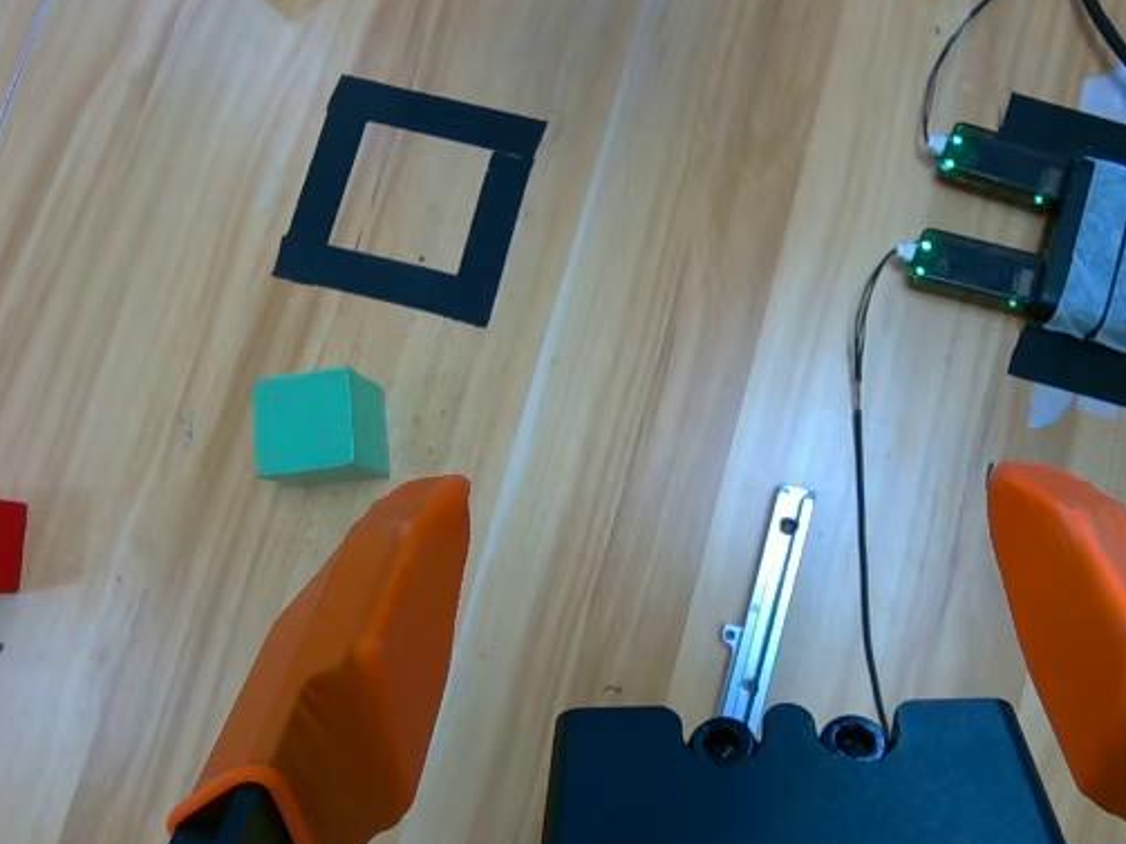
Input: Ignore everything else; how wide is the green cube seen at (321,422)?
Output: It measures about 5.0 cm.
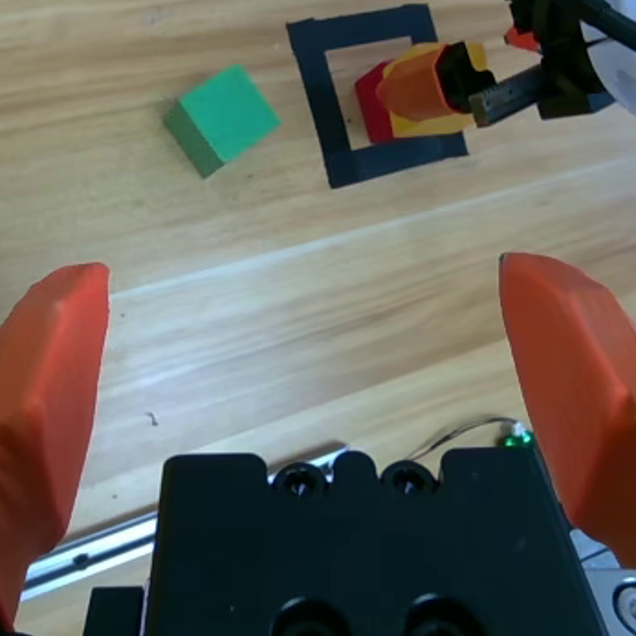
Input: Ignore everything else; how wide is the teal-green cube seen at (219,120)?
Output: It measures about 5.0 cm.
